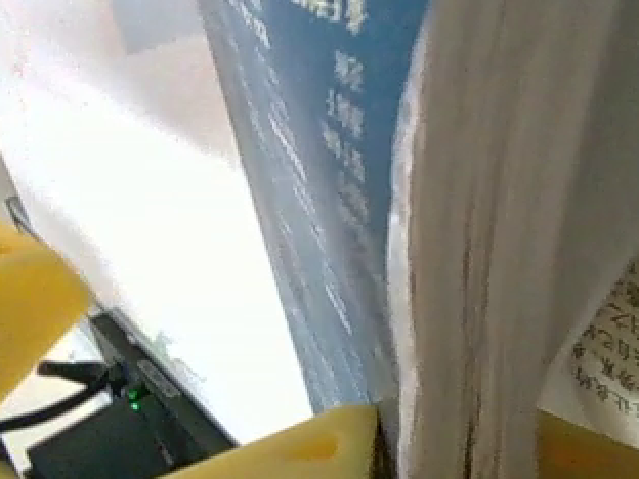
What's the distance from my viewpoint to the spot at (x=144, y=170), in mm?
Approx. 281 millimeters.
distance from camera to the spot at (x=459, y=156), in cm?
Approx. 5.9 centimeters.
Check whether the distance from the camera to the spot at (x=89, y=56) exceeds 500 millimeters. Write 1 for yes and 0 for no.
0
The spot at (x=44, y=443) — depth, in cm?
Approx. 40.4 centimeters.
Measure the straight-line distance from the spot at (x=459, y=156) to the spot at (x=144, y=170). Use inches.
Approx. 9.2 inches.
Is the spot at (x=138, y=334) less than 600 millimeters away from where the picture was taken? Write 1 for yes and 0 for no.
1
